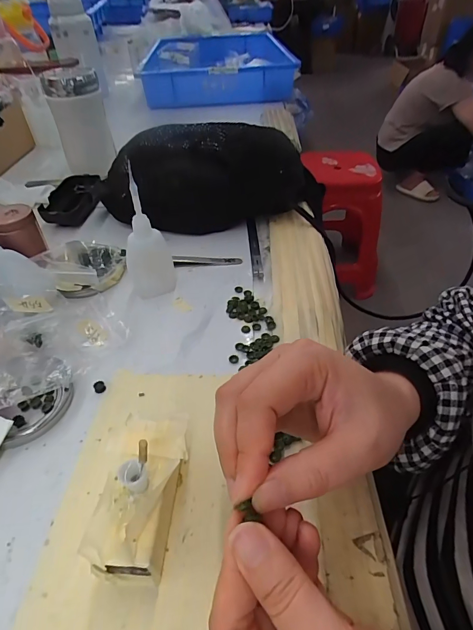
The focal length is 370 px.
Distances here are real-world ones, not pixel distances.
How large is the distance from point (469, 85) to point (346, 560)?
2232mm

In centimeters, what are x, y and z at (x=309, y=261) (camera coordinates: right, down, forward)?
(7.9, -5.8, 40.7)

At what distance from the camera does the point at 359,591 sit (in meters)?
0.198

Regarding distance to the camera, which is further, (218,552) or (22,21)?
(22,21)

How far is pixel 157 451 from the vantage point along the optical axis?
0.222 meters

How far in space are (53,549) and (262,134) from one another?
0.421 m

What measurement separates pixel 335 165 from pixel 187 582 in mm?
1423

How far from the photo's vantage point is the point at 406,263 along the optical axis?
1.794 meters

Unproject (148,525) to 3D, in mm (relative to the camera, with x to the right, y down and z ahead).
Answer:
(-45, 109, 193)

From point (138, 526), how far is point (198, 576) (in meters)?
0.048

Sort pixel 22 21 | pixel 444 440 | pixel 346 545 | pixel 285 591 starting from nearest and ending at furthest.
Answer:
pixel 285 591, pixel 346 545, pixel 444 440, pixel 22 21

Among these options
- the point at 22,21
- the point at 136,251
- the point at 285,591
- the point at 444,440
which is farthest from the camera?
the point at 22,21

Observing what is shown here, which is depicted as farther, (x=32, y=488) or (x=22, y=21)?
(x=22, y=21)

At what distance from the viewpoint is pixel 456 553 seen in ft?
0.832

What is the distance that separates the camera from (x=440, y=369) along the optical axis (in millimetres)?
244

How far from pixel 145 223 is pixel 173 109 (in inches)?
28.35

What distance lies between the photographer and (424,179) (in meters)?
2.184

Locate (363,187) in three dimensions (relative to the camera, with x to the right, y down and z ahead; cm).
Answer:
(45.1, -45.3, 131.9)

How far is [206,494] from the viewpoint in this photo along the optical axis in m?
0.236

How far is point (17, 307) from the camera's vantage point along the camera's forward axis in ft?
1.001

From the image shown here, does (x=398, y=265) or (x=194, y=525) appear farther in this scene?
(x=398, y=265)

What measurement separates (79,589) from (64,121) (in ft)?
1.897

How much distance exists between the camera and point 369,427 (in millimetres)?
180
